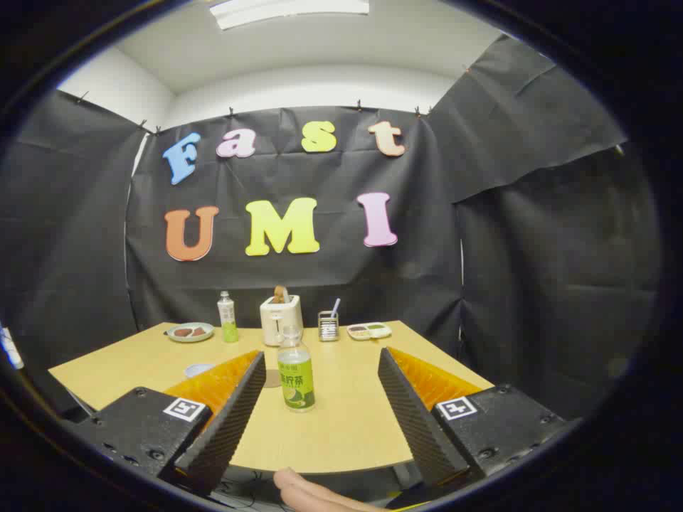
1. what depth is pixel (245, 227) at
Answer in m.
1.02 m from the camera.
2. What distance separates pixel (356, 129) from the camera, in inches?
About 45 in.
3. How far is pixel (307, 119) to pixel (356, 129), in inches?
About 12 in.
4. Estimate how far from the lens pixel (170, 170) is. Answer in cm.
97 cm, roughly.
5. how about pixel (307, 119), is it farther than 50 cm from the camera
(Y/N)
Y
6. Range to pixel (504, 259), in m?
I'd estimate 0.79 m.
